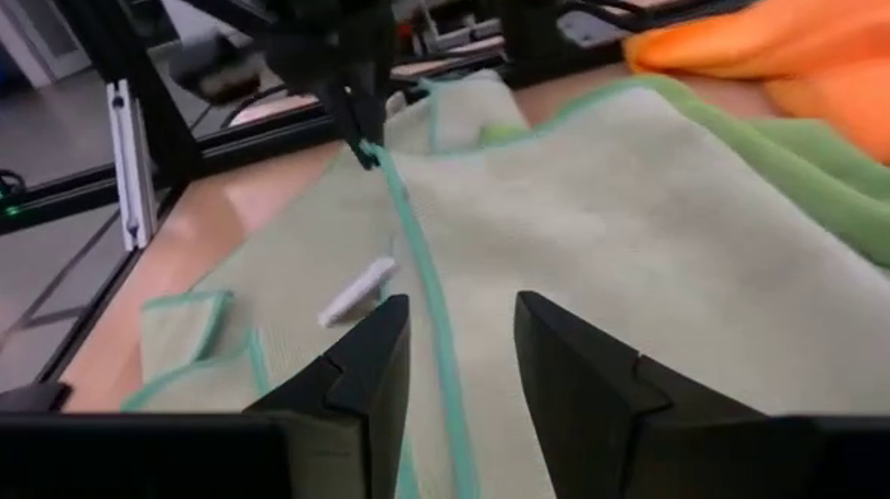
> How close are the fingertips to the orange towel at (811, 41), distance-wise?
approximately 13.0 inches
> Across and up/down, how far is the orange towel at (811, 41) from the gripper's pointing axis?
right by 9.2 inches, up by 2.3 inches
